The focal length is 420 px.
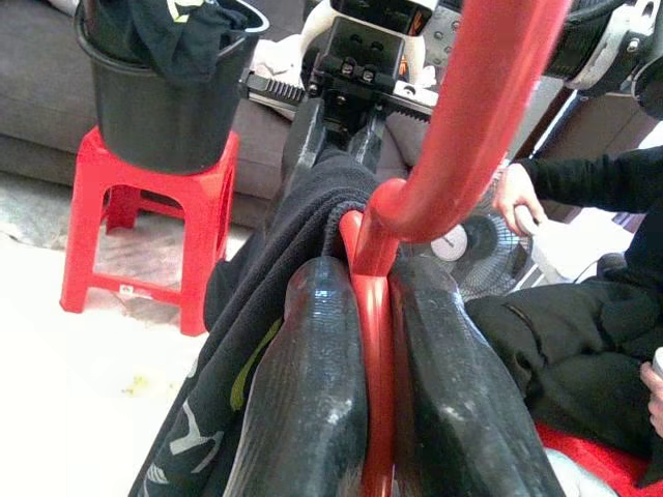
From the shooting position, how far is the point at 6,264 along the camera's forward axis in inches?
36.61

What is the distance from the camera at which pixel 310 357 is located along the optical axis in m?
0.059

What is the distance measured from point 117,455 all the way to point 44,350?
0.878 feet

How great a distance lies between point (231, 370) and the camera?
119mm

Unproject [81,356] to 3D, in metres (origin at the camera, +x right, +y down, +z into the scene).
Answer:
(-0.519, 0.213, 0.850)

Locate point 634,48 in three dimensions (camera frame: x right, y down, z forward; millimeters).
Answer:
(183, -125, 255)

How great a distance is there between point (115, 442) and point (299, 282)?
2.843ft

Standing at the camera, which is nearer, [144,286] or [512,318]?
[512,318]

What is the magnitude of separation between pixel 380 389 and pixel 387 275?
2.1cm

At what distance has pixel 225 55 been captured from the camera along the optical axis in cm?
60.6

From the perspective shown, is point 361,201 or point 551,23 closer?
point 551,23

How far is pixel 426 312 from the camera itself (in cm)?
6.6

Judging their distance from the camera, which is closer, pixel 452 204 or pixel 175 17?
pixel 452 204

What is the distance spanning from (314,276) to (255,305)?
4.1 centimetres

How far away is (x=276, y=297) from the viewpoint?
0.354 ft

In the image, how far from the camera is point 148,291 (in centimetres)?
89.5

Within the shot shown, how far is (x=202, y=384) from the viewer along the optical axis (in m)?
0.124
